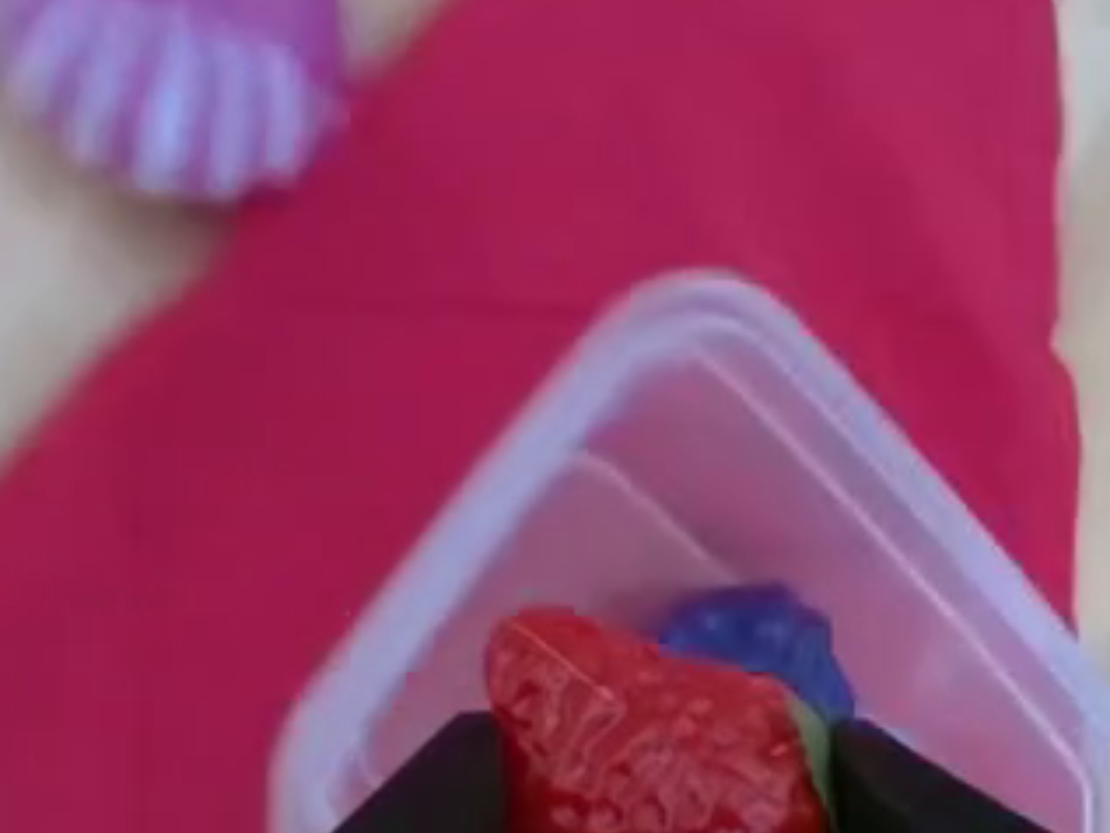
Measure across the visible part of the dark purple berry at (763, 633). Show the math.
Real span ≈ 3.5 cm
Endpoints: (680, 596), (840, 667)
Apparent span = √((840 - 680)² + (667 - 596)²) = 175 px
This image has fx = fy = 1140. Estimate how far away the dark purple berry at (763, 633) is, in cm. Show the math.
Distance from the camera = focal length × real span / apparent span = 1140 × 3.5 / 175 = 22.8 cm
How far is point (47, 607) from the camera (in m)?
0.182
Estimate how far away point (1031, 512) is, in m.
0.288
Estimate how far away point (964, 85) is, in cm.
27.8
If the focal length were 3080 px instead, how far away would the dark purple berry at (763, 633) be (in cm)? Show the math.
Distance from the camera = focal length × real span / apparent span = 3080 × 3.5 / 175 = 61.6 cm
